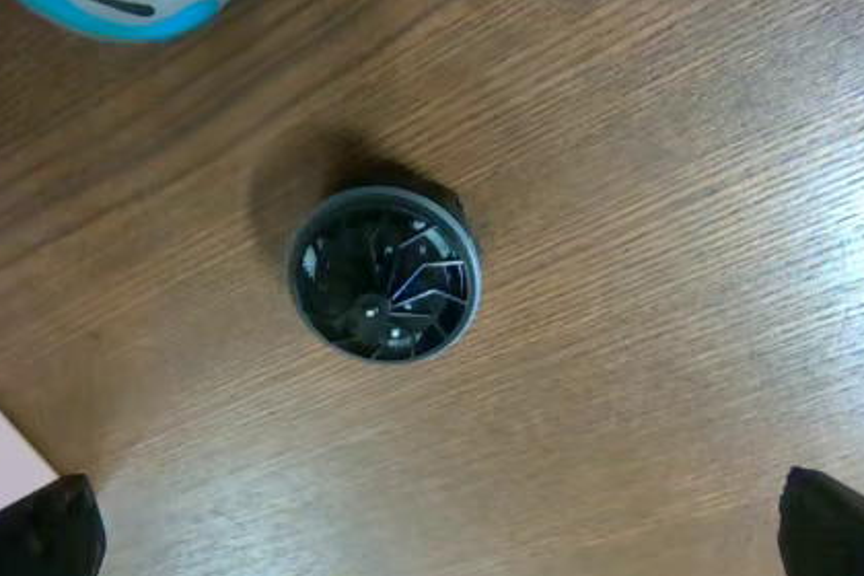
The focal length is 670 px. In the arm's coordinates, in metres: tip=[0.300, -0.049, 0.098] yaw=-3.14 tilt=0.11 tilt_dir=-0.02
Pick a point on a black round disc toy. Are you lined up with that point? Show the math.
Black round disc toy: at (383, 270)
Spot straight below the gripper: (460, 265)
Gap right in the image ≈ -0.020 m
Gap up in the image ≈ -0.001 m
Image right, in the arm's axes = (cos(yaw), sin(yaw)) = (cos(-3.14), sin(-3.14)) = (-1.000, -0.002)
Image up, in the arm's axes = (-sin(yaw), cos(yaw)) = (0.002, -1.000)
Move = gap right * image right + gap up * image up = -0.020 * (-1.000, -0.002) + (-0.001) * (0.002, -1.000) = (0.020, 0.001) m
Goal = tip + move = (0.300, -0.049) + (0.020, 0.001) = (0.320, -0.048) m
Length of the move = sqrt(0.020^2 + 0.001^2) = 0.02002 m
Lined up (within 0.02 m)? 0.02002 >= 0.02, so no
